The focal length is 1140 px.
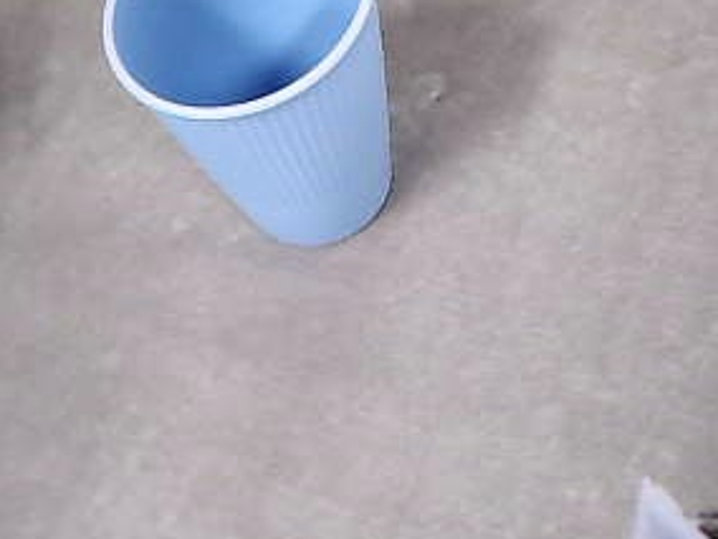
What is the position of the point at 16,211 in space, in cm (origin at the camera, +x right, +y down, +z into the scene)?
(-13.6, -2.3, 44.5)

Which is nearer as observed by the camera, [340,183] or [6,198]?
[340,183]

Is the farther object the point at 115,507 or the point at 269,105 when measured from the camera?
the point at 115,507

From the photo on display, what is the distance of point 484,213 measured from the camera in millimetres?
405

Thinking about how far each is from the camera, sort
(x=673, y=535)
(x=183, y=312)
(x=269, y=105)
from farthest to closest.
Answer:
(x=183, y=312), (x=269, y=105), (x=673, y=535)

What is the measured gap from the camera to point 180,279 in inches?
16.44

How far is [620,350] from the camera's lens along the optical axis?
37.5cm

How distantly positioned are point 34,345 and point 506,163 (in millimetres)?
186

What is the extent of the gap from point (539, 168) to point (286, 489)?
0.14m

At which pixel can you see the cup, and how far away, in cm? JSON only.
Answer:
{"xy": [254, 64], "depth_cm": 39.0}

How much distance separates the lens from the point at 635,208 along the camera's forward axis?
39.5cm

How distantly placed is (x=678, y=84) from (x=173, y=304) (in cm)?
19.4

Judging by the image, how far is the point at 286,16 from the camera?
378 millimetres

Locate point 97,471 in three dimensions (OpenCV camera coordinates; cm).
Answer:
(-9.1, 7.1, 39.1)

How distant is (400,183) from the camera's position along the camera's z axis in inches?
16.44

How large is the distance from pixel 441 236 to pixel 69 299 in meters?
0.14

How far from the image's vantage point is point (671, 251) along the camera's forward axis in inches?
15.20

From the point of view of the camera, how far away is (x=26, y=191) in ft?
1.47
